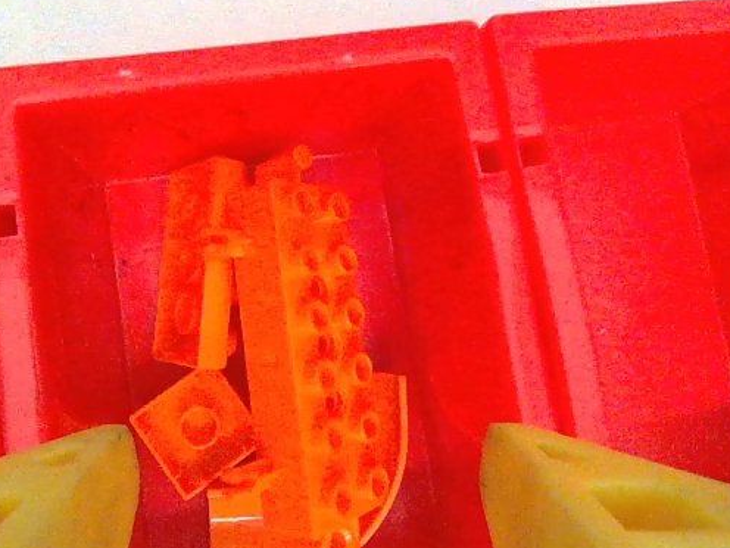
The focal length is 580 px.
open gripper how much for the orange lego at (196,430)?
Roughly 3.0 cm.
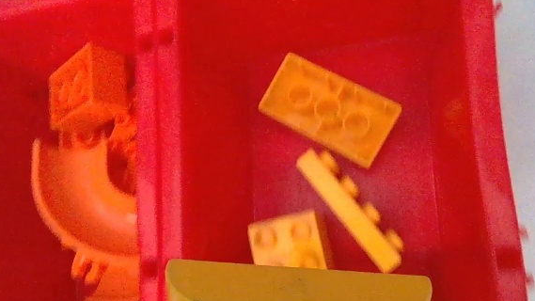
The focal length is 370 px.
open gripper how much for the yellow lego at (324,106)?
Roughly 3.3 cm.
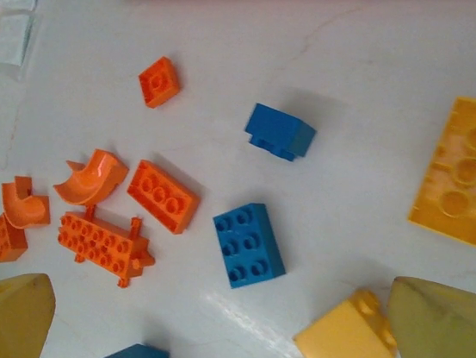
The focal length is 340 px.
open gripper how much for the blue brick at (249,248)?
Roughly 3.5 cm.
